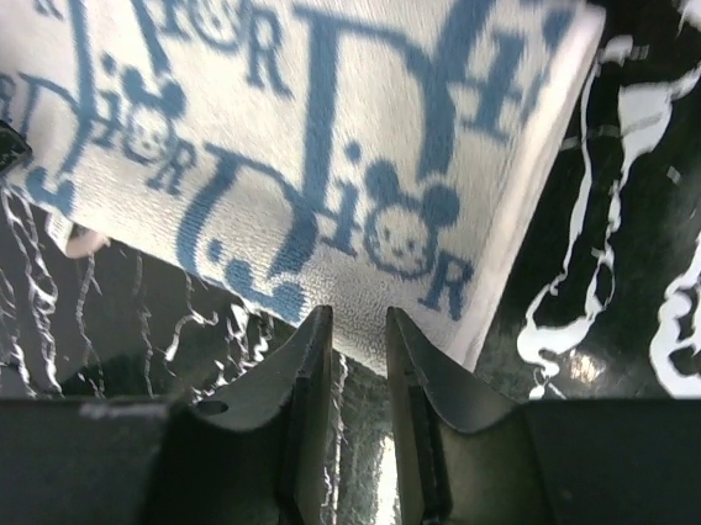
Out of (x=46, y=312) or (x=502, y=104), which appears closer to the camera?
(x=502, y=104)

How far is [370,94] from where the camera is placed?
0.138 m

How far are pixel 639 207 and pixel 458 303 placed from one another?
0.060 meters

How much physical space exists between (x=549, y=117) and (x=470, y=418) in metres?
0.083

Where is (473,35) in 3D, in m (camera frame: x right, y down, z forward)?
(0.031, -0.058, 0.120)

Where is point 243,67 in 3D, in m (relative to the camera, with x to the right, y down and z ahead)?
(-0.034, -0.063, 0.155)

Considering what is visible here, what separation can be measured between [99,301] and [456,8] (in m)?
0.240

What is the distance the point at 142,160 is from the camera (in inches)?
7.44

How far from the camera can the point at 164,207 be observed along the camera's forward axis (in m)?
0.180

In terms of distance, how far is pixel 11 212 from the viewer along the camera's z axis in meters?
0.287

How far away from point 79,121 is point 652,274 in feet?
0.728

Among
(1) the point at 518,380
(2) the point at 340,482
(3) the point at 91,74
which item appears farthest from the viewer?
(2) the point at 340,482

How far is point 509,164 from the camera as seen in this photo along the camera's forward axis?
0.414ft

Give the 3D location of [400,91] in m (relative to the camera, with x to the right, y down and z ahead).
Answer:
(0.014, -0.048, 0.134)

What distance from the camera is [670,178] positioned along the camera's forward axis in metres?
0.132

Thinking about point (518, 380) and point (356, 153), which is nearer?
point (356, 153)

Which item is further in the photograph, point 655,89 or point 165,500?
point 655,89

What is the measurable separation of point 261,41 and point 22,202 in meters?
0.211

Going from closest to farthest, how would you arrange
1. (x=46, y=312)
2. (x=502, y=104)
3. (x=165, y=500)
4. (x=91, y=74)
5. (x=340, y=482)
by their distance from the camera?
(x=165, y=500), (x=502, y=104), (x=91, y=74), (x=340, y=482), (x=46, y=312)

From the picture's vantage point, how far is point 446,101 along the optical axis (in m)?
0.128

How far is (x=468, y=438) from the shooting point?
0.045 m

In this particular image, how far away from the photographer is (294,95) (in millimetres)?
151

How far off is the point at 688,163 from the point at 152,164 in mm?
179
